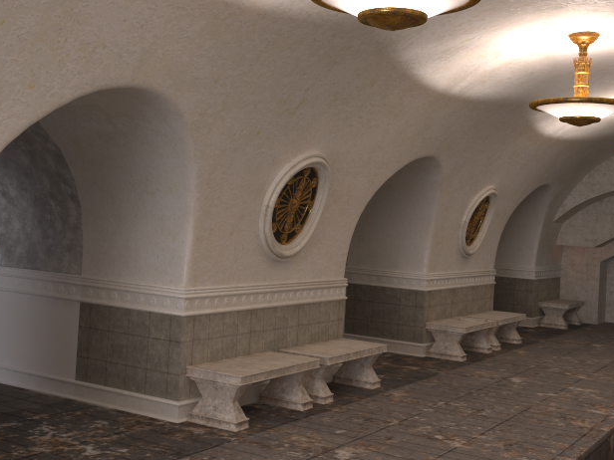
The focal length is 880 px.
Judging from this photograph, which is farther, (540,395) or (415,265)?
(415,265)

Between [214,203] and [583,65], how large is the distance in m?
4.13

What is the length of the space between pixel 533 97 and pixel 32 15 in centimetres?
826

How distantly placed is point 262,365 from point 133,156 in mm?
2343

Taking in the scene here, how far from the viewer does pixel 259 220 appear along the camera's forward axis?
8.98m

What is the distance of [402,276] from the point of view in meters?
13.5

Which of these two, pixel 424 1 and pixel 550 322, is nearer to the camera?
pixel 424 1

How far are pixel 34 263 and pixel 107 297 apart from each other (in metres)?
1.06

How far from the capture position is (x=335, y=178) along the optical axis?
32.8 ft

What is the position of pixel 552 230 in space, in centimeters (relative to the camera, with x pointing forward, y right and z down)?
(1926, 516, 0)

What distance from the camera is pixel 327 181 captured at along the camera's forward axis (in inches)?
383

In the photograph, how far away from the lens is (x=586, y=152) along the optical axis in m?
17.0

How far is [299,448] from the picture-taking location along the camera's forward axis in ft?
24.7

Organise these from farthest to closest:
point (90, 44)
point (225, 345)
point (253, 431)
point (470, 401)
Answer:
point (470, 401), point (225, 345), point (253, 431), point (90, 44)

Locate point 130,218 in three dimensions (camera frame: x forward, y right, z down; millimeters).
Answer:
(8353, -1692, -108)

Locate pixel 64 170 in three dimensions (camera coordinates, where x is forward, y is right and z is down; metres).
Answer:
(8.51, -2.38, -0.58)

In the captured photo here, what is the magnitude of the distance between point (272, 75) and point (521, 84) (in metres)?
4.66

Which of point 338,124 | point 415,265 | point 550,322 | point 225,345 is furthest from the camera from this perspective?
point 550,322

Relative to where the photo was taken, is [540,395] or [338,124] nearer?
[338,124]

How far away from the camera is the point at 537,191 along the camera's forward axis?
58.4 feet

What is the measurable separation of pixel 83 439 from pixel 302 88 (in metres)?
3.68

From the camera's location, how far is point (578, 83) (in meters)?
9.33

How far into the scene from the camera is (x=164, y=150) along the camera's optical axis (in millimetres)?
7722
